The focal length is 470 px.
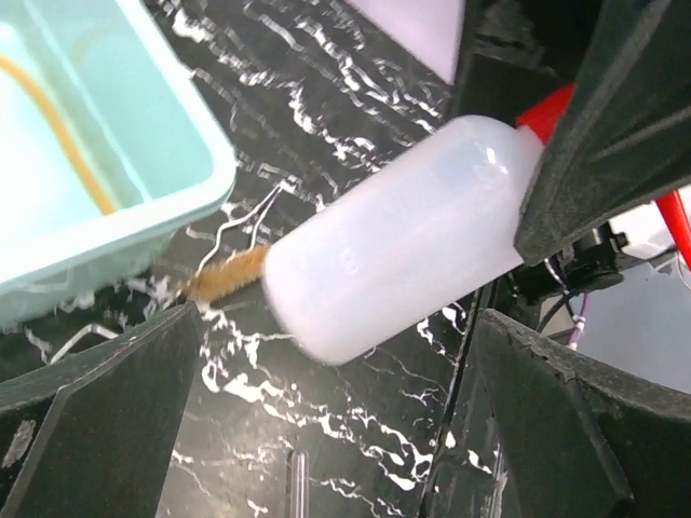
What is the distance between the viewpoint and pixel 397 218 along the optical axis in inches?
6.31

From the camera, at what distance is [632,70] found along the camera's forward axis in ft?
0.401

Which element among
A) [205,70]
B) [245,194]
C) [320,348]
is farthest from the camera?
[205,70]

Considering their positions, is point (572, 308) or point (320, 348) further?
point (572, 308)

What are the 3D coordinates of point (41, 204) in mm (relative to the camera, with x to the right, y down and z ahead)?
(-223, -40, 338)

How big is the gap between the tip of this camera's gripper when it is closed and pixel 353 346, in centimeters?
3.6

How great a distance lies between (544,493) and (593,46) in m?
0.111

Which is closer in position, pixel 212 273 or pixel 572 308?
pixel 212 273

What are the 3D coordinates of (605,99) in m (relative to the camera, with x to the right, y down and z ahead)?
(0.068, -0.042, 0.122)

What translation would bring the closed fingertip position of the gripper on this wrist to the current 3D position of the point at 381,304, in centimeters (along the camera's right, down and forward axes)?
(1.6, -0.3, 2.0)

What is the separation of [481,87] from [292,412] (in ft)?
0.924

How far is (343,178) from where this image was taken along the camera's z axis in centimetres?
50.1

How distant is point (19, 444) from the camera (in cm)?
6.8

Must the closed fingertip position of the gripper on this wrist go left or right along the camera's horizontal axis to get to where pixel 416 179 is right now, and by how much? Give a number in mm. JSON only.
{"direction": "right", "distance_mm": 28}

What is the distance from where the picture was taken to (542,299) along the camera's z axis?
553mm

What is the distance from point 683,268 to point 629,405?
0.900 meters

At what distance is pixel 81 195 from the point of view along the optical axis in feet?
1.165

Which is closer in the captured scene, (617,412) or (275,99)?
(617,412)

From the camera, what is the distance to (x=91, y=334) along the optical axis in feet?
1.056

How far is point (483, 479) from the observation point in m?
0.431

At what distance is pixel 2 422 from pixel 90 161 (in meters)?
0.351

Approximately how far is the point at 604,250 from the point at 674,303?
41.6 centimetres

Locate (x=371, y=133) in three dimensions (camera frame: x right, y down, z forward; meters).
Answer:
(0.031, -0.149, 0.554)

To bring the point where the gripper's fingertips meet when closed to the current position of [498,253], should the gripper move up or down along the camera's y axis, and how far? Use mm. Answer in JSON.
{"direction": "up", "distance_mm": 21}

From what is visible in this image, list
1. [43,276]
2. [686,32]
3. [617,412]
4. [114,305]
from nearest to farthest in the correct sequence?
[617,412]
[686,32]
[43,276]
[114,305]

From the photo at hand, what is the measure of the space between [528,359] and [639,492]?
0.043 metres

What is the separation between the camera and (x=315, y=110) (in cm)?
52.3
